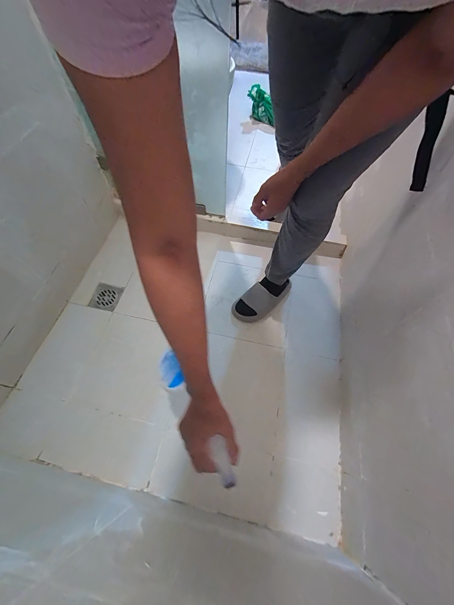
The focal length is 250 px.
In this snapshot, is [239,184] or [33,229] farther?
[239,184]

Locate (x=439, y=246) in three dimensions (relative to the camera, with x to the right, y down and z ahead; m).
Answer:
(0.394, -0.103, 0.456)

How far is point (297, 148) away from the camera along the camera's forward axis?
2.050ft

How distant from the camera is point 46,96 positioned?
2.120 feet

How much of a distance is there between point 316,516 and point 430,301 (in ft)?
1.85

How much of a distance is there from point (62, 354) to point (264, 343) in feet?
2.18

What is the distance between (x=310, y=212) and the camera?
0.52 metres

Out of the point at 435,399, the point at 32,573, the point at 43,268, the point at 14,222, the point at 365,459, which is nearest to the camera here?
the point at 32,573

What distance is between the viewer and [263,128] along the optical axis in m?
1.41

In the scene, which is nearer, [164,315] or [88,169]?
[164,315]

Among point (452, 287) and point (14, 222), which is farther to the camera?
point (14, 222)

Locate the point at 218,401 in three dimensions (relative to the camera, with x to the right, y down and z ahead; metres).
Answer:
(-0.012, 0.146, 0.365)

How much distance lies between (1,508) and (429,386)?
3.028 feet

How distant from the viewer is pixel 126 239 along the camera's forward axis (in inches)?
42.42

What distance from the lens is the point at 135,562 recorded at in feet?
1.04

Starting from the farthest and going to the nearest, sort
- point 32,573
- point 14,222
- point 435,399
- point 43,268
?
1. point 43,268
2. point 14,222
3. point 435,399
4. point 32,573

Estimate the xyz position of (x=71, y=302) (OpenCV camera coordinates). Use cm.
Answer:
(-54.8, 0.1, 86.7)

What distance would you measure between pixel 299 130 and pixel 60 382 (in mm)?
967

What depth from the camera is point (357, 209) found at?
0.86 meters

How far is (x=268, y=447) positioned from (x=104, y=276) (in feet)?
2.81

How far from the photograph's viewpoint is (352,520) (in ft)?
1.80

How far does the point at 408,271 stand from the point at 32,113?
978mm

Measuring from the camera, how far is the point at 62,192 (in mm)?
763
